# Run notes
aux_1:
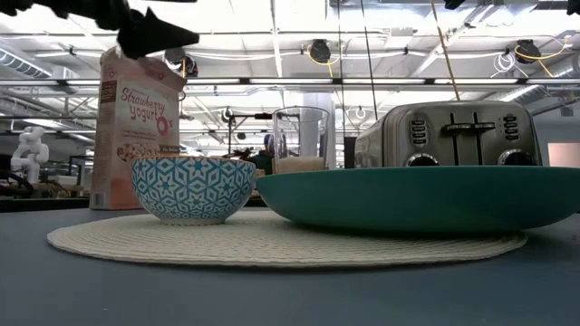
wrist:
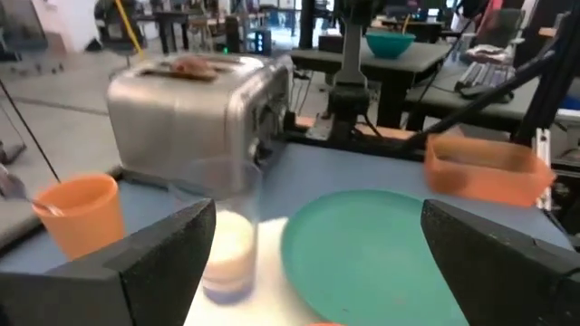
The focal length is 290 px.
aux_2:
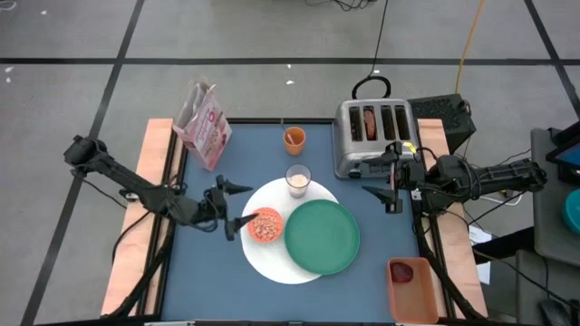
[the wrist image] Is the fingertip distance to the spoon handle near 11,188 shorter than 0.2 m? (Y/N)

N

